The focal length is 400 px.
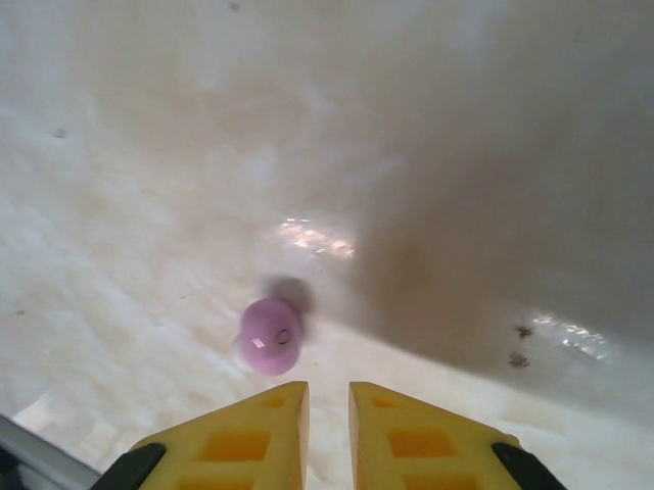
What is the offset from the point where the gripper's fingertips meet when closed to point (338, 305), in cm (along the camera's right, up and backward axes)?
(0.2, 2.0, -1.4)

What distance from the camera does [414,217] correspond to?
9.0cm

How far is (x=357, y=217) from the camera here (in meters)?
0.095

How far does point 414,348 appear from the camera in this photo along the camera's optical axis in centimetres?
10.3

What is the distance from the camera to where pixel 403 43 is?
0.077m

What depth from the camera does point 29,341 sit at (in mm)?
180

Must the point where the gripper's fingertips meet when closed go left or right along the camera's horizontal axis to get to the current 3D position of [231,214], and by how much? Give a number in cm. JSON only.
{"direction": "left", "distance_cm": 2.7}

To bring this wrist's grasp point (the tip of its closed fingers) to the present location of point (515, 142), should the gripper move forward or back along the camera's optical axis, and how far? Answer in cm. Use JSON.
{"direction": "back", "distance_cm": 1.7}

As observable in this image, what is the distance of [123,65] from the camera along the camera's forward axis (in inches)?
4.07

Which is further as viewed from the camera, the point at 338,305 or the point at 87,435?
the point at 87,435

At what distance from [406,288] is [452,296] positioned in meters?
0.011

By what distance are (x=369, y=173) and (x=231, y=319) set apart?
65mm

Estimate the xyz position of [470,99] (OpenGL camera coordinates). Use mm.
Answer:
(27, 29, -77)

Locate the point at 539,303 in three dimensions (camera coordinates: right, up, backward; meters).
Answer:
(0.046, -0.012, -0.087)

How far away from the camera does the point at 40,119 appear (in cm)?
12.2

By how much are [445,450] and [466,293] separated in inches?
1.41

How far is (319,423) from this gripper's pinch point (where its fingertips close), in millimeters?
40

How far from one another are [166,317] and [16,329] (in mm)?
97

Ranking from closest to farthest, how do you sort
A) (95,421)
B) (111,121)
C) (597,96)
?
(597,96)
(111,121)
(95,421)

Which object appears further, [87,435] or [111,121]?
[87,435]

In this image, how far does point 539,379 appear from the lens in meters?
0.093

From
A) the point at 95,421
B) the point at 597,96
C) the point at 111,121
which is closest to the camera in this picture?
the point at 597,96

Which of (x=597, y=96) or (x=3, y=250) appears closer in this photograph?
(x=597, y=96)

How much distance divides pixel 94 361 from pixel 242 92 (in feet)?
0.439

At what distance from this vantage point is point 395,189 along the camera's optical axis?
0.089 m

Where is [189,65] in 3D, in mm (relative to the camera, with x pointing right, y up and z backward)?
(-33, 44, -96)

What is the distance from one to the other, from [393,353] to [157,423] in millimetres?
114
